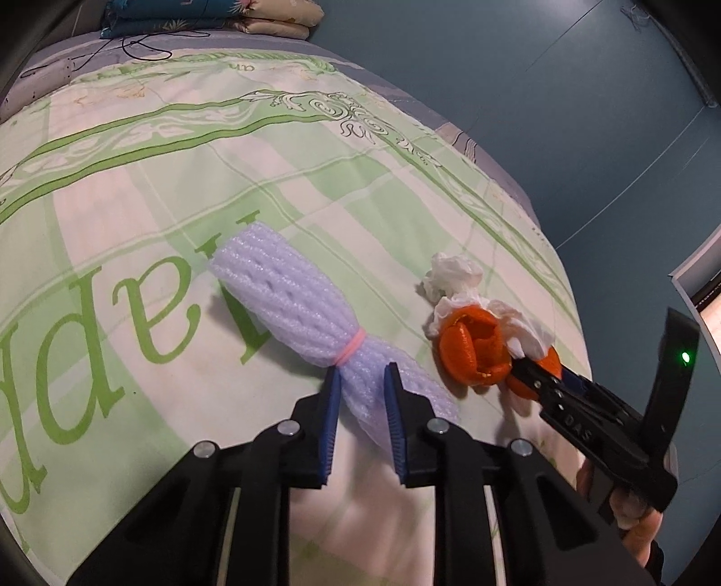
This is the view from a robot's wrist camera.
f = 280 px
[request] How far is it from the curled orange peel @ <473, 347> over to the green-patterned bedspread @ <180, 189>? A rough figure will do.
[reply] ~0.23 m
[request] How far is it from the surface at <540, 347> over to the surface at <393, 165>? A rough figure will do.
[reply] ~0.28 m
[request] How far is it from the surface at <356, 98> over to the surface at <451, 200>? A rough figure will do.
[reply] ~0.33 m
